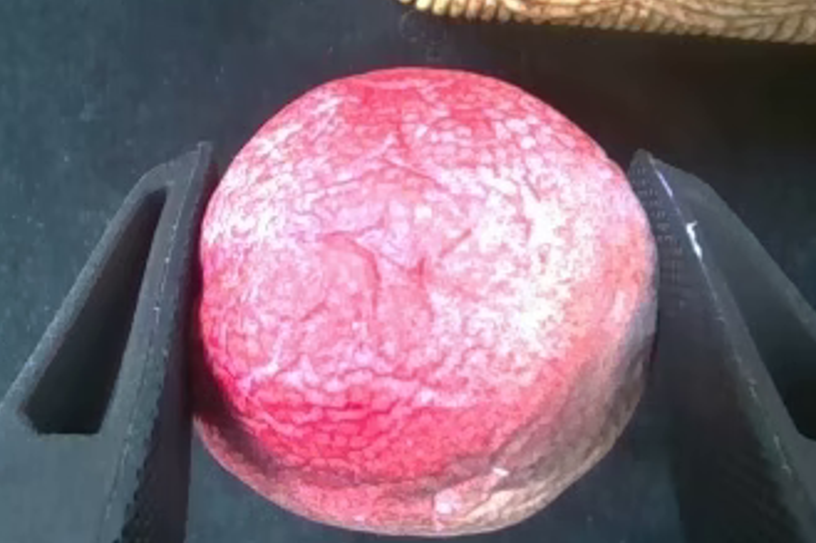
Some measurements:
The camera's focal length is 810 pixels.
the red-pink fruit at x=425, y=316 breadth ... 2.3 inches
